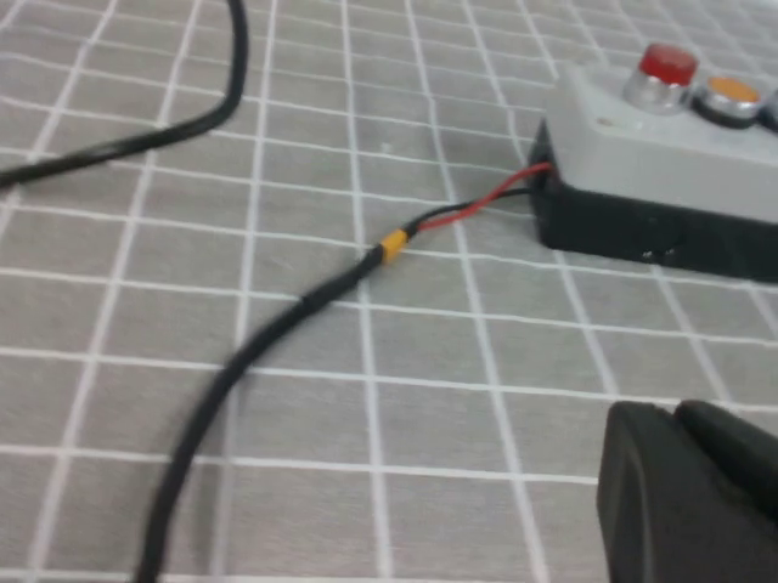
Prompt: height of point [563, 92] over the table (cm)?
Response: 5.6 centimetres

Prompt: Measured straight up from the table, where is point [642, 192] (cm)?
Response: 3.9 centimetres

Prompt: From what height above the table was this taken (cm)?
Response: 20.5 centimetres

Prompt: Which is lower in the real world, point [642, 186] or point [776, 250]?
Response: point [776, 250]

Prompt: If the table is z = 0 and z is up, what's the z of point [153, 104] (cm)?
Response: 0.0 centimetres

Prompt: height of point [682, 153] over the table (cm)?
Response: 6.1 centimetres

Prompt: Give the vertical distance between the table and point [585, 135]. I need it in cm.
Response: 5.9 centimetres

